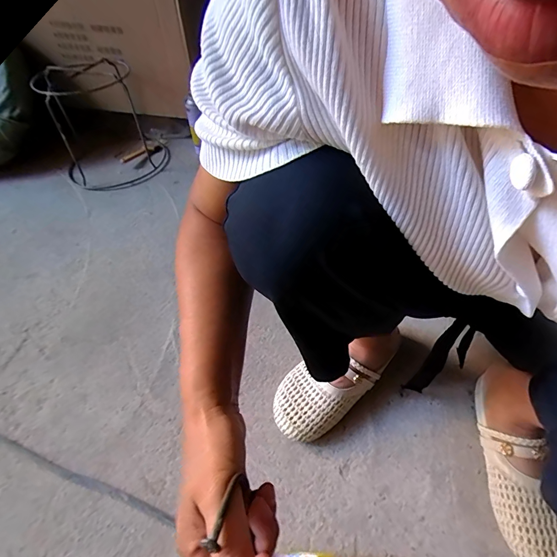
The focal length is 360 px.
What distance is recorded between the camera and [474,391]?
22.52 inches

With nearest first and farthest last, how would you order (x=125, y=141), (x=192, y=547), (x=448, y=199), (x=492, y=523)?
(x=448, y=199) → (x=192, y=547) → (x=492, y=523) → (x=125, y=141)

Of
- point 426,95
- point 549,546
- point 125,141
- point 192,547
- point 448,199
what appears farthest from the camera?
point 125,141

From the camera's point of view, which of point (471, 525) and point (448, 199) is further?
point (471, 525)

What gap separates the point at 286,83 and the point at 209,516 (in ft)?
0.799

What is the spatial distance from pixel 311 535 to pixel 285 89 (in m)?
0.506

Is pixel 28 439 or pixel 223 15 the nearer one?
pixel 223 15

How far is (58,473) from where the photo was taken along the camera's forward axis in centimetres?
50.3

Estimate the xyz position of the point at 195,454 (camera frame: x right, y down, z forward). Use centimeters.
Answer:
(-5.6, 11.8, 24.3)

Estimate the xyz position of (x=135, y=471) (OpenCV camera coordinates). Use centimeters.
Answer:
(-20.2, 27.3, 51.2)

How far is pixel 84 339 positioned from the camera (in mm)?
660

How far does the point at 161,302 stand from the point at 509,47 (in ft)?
2.318

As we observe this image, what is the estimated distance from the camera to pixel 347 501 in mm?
487

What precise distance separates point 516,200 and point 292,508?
1.556 feet

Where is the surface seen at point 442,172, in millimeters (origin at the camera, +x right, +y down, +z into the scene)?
(81, -52, 178)

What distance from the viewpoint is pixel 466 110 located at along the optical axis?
0.485 feet

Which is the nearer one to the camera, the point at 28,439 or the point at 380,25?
the point at 380,25

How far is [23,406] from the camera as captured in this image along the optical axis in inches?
22.48

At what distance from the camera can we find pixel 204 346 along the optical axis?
293 millimetres

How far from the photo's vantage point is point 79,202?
0.914 meters

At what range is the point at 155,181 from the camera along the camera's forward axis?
0.994 m

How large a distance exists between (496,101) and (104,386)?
2.085ft

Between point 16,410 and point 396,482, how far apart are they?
582 millimetres
